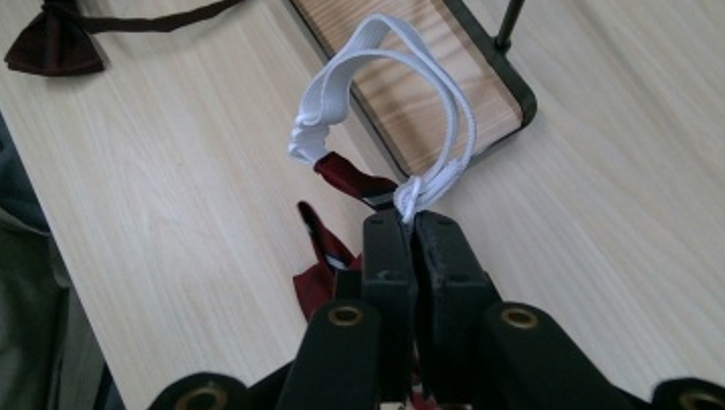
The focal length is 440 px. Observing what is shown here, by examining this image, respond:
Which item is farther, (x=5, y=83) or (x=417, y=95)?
(x=5, y=83)

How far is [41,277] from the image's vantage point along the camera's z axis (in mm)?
361

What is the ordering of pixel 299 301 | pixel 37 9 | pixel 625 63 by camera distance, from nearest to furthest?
pixel 299 301, pixel 625 63, pixel 37 9

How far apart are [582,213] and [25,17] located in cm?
43.9

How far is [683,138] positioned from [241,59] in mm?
317

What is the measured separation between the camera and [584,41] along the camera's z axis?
0.32 meters

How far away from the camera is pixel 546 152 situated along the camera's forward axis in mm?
302

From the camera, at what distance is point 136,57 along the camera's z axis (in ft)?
1.08

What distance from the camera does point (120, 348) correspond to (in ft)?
0.94

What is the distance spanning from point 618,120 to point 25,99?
0.43 metres

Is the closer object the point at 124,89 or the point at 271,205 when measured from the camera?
the point at 271,205

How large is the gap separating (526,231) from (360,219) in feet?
0.36

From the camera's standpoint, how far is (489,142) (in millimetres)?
293

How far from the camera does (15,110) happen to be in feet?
1.07

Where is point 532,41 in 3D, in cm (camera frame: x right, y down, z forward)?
(12.3, -11.8, 31.7)

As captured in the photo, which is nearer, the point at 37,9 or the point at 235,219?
the point at 235,219

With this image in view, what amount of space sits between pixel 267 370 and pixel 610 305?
225mm

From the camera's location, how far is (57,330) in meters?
0.36

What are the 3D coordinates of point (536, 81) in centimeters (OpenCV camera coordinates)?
(12.3, -8.7, 31.2)

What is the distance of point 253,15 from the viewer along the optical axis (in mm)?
331

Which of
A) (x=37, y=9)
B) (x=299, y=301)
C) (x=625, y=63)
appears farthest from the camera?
(x=37, y=9)

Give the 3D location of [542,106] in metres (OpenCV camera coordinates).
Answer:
(0.126, -0.069, 0.308)

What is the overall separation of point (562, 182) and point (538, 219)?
31 millimetres
